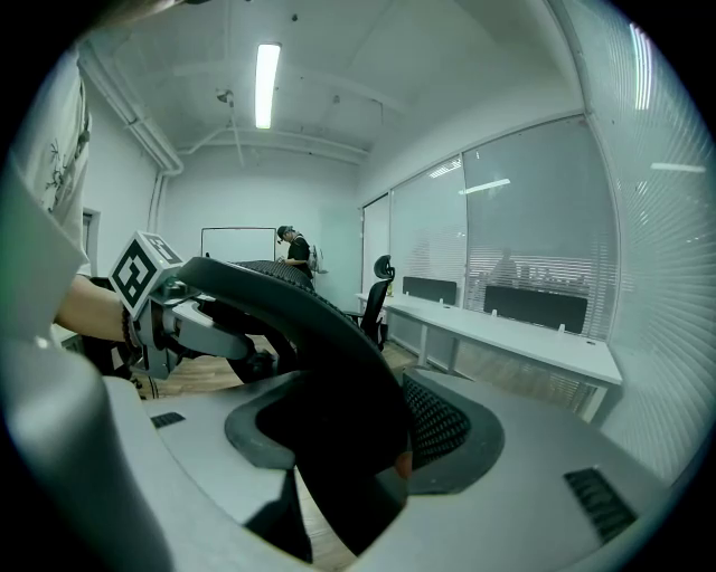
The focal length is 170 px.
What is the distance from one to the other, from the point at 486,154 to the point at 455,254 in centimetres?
104.4

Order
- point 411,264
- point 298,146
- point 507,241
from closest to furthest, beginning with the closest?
point 507,241 → point 411,264 → point 298,146

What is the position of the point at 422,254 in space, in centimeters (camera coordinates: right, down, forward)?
(76.5, -39.8, 198.6)

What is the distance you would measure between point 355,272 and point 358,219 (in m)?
1.115

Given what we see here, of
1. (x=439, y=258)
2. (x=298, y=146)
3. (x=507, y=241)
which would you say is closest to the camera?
(x=507, y=241)

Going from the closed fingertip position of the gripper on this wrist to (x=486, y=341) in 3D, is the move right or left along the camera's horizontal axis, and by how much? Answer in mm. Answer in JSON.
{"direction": "right", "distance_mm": 709}

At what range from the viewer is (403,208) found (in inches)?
87.85

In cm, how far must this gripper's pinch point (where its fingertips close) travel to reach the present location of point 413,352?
233.2

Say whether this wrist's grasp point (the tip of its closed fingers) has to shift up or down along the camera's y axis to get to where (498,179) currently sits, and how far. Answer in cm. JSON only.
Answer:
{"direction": "up", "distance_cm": 100.1}

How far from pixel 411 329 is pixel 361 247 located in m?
1.952

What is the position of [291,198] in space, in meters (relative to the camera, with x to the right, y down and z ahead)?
(-1.306, -1.679, 2.862)

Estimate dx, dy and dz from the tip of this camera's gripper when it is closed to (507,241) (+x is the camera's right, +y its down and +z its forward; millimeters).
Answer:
(1229, -424, 1008)

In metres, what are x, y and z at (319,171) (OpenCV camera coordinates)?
(-0.830, -2.346, 2.996)

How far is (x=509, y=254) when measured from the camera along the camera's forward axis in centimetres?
110.8

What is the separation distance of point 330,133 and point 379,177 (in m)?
1.284

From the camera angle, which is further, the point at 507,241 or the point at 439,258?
the point at 439,258

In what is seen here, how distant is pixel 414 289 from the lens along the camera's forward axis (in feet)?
6.849

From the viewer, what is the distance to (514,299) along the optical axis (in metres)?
1.071

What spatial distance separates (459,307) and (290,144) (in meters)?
3.799

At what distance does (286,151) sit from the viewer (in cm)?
267.7

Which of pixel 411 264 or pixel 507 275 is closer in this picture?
pixel 507 275

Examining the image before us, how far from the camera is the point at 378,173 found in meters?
2.652

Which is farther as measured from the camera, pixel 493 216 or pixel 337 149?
pixel 337 149

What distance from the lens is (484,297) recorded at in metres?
1.302

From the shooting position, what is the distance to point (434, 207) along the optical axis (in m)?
1.761

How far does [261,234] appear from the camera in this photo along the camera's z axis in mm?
2620

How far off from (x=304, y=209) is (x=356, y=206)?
107.3 centimetres
